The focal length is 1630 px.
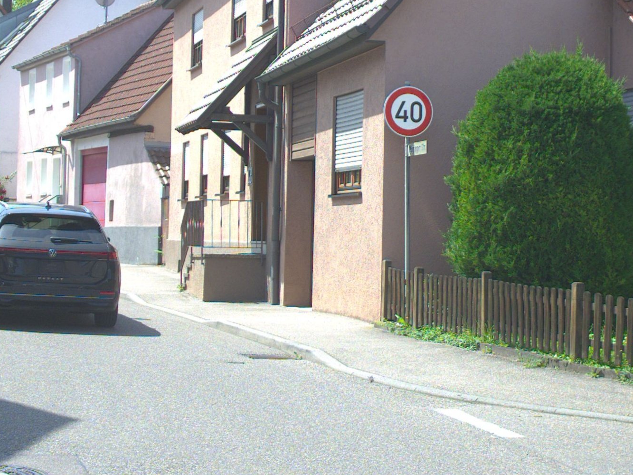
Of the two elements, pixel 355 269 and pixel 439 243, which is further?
pixel 355 269

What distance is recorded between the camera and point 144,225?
40587 mm

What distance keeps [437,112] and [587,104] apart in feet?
7.27

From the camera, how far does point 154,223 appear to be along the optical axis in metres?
40.1

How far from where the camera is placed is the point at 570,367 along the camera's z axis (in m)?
15.0

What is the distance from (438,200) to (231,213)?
10933 millimetres

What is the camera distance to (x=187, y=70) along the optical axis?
41.0m

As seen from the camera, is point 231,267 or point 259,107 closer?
point 231,267

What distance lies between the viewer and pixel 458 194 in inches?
773

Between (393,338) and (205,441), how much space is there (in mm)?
8061

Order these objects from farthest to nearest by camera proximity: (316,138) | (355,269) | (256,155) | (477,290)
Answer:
(256,155), (316,138), (355,269), (477,290)

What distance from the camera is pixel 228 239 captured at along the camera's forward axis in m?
30.2

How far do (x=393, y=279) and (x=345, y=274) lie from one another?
232 cm

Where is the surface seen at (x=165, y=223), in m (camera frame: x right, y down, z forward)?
(-3.66, -0.33, 39.39)

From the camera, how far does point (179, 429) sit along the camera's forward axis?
1104cm

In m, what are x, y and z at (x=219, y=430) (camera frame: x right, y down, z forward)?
(-0.67, 1.32, 11.24)

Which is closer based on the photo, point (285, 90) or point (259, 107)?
point (285, 90)

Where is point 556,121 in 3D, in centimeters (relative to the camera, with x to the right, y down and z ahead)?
(258, -124, 1751)

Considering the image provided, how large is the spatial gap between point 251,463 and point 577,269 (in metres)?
8.40

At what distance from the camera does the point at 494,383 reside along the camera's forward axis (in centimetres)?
1448

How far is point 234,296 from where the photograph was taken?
25308mm

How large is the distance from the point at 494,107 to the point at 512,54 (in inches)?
76.0

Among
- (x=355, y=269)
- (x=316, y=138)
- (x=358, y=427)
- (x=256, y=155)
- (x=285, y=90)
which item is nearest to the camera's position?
(x=358, y=427)
